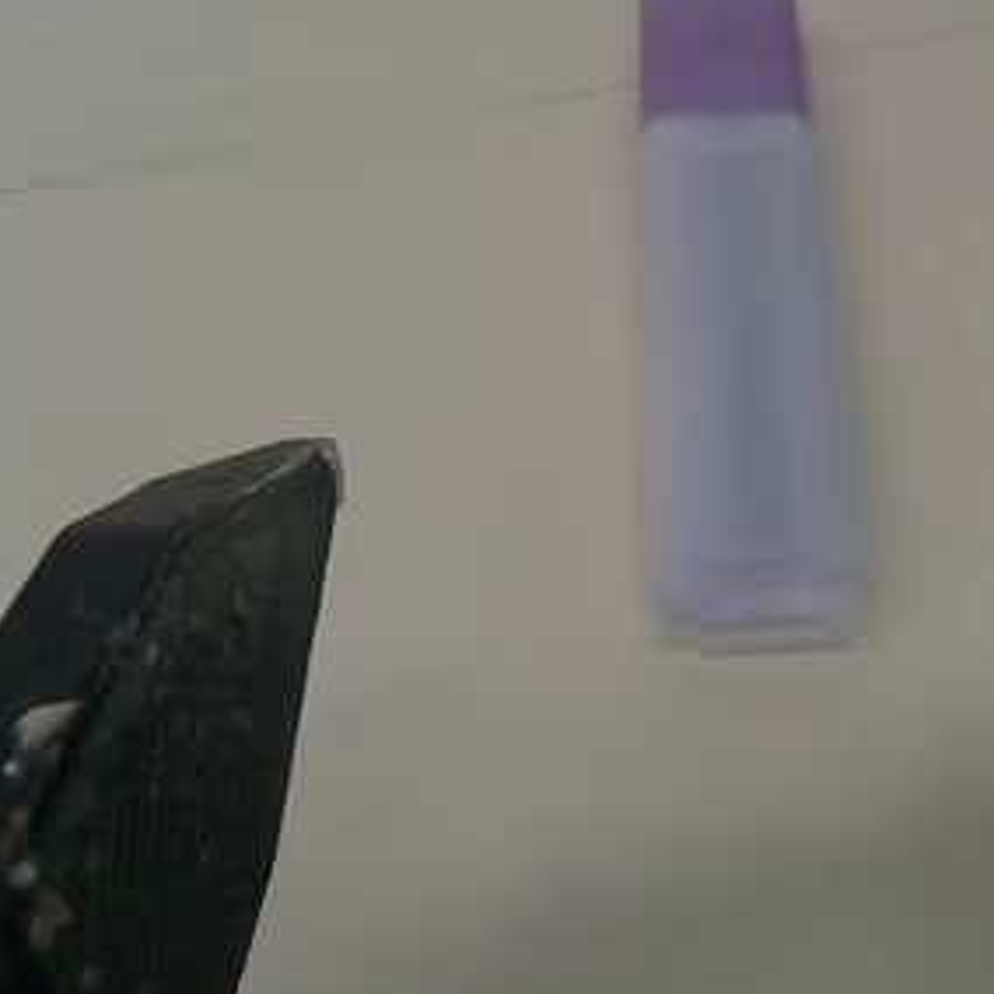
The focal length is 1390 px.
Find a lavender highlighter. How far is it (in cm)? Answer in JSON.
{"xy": [736, 320], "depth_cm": 19.3}
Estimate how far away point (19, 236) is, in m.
0.223
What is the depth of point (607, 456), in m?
0.187
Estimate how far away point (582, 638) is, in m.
0.167
